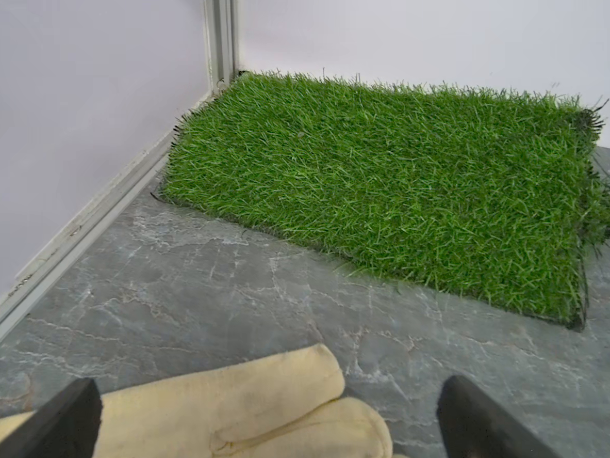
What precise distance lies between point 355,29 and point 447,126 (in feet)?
0.610

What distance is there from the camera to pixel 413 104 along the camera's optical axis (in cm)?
33.9

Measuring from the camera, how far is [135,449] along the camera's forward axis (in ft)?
0.557

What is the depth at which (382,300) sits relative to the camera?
252 millimetres

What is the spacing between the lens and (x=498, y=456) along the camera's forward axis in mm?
79

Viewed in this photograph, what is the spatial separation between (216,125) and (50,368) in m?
0.209

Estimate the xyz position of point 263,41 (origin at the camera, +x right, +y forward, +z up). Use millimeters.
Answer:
(-57, 449, 237)

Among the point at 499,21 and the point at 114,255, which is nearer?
the point at 114,255

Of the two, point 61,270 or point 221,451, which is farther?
point 61,270

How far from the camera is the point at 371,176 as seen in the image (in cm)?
28.2

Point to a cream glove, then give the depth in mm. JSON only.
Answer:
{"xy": [217, 438], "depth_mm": 177}

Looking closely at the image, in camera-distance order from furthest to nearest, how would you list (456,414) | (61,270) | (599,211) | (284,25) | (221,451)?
(284,25)
(599,211)
(61,270)
(221,451)
(456,414)

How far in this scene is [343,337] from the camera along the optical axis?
0.231 meters

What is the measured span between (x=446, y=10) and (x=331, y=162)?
24.0 centimetres

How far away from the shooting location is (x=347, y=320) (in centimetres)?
23.9

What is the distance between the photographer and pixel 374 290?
0.840ft

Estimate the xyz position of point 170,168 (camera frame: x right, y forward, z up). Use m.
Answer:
(-0.115, 0.282, 0.049)

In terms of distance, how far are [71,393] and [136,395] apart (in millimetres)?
121
